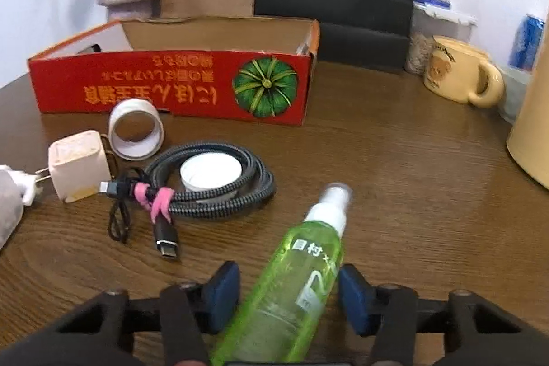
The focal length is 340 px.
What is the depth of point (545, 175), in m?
0.256
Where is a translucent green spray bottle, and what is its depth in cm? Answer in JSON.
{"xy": [294, 290], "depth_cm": 11.9}
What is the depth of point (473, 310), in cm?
7.8
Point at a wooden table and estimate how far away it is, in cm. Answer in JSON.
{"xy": [425, 218], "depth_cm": 21.7}
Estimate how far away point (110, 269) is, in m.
0.161
